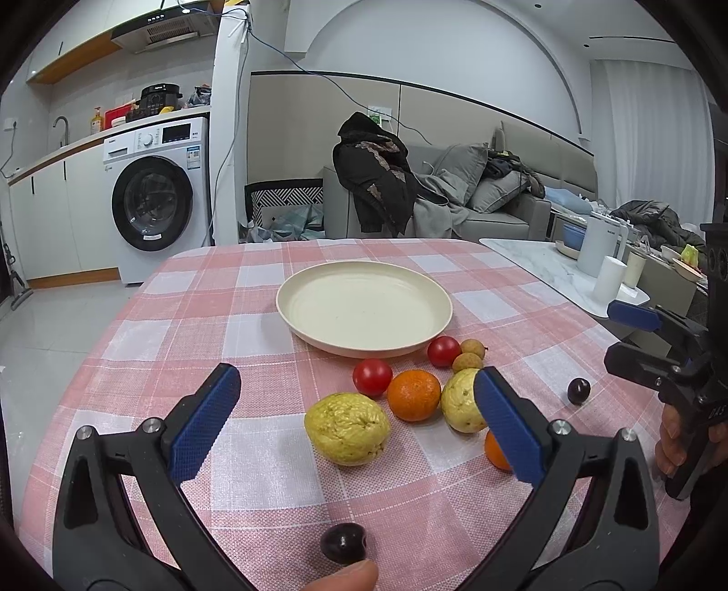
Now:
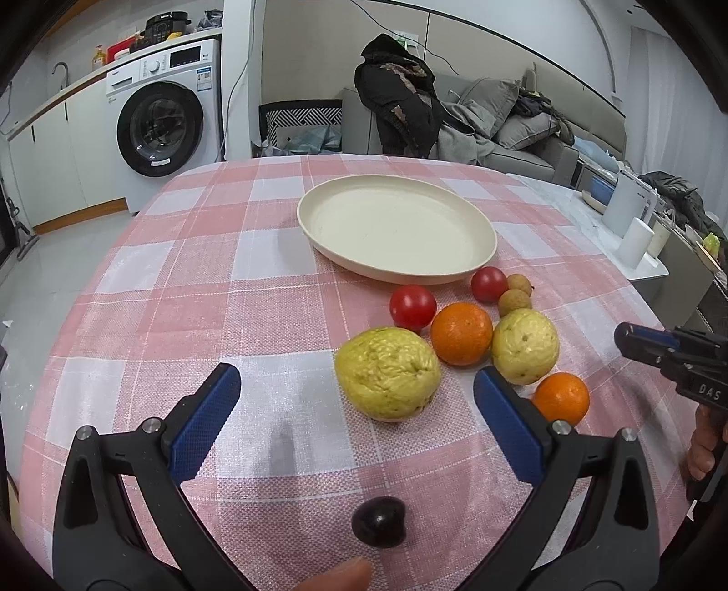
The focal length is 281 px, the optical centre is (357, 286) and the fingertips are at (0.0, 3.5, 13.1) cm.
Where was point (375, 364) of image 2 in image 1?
[332, 419]
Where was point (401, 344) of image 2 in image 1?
[352, 404]
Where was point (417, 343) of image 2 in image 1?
[366, 403]
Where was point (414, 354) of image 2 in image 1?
[362, 411]
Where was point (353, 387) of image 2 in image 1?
[317, 438]
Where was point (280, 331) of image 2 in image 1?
[263, 399]
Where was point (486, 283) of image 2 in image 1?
[440, 351]
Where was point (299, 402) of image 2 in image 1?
[278, 453]
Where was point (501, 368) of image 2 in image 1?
[449, 420]
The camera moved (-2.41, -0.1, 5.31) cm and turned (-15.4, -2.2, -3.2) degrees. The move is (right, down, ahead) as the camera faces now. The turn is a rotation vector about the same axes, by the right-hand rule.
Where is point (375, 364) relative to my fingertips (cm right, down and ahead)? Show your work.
Match in image 1: (332, 419)
Lens distortion: too large to triangulate
Depth: about 15.9 cm
Right of the camera = (x - centre x) * depth / focal length = (375 - 357) * 15.9 / 281 = 1.0 cm
Down from the camera = (y - centre y) * depth / focal length = (364 - 286) * 15.9 / 281 = 4.4 cm
From the fingertips = (right, down, depth) - fingertips = (1.0, 4.4, 15.9) - (0.0, 3.5, 13.1) = (1.0, 0.9, 2.8) cm
Would the fingertips close on that exact spot? no
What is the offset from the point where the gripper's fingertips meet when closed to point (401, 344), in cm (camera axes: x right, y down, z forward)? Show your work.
Match in image 1: (352, 404)
Lens distortion: small
Corrected for the turn = (352, 404) rotated by (15.4, 2.2, 3.2) degrees = (359, 322)
Shift in x = 359 - 401 = -42 px
Pixels from centre = 359 - 357 = 2 px
Depth = (focal length * move right - pixels from centre * move ahead) / shift = (281 * (-2.41) - 2 * 5.31) / (-42) = (-677.21 - 10.62) / (-42) = -687.83 / (-42) = 16.4 cm
Right of the camera: about 2.7 cm
Down from the camera: about 3.5 cm
From the fingertips = (right, down, depth) - fingertips = (2.7, 3.5, 16.4) - (0.0, 3.5, 13.1) = (2.7, 0.0, 3.3) cm
Would the fingertips close on that exact spot? no
